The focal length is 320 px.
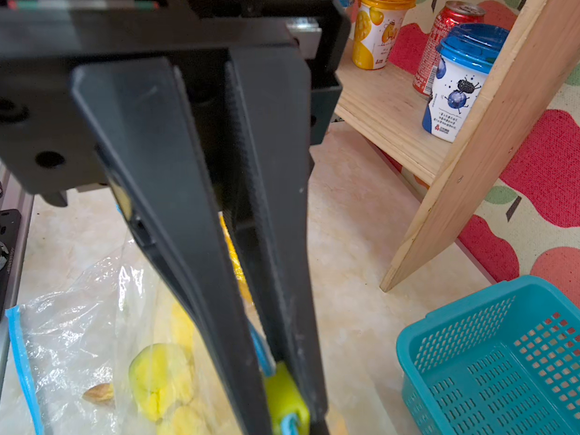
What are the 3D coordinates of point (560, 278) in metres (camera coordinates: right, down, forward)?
(0.422, 0.089, 0.482)

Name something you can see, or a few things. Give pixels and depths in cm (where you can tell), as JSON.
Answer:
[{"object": "bananas", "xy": [162, 383]}, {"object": "yellow-green zip slider", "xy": [283, 405], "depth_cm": 7.6}]

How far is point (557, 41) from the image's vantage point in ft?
0.97

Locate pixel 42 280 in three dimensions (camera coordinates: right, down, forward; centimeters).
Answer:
(-35.6, 8.5, 45.7)

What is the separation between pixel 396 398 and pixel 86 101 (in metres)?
0.45

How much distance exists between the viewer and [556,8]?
9.94 inches

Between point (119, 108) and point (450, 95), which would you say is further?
point (450, 95)

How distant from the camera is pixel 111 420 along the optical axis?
0.35 metres

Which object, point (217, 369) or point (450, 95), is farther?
point (450, 95)

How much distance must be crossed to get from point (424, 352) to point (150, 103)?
16.26 inches

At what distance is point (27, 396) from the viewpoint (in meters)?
0.36

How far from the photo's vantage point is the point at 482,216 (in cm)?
58.0

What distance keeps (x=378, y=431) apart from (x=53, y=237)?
1.793ft

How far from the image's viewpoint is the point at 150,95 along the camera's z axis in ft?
0.21

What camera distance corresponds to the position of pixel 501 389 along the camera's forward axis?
42.1 cm

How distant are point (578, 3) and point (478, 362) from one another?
404 mm

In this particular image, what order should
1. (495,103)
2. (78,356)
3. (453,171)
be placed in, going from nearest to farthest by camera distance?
(495,103), (453,171), (78,356)

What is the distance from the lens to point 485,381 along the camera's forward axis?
427 millimetres
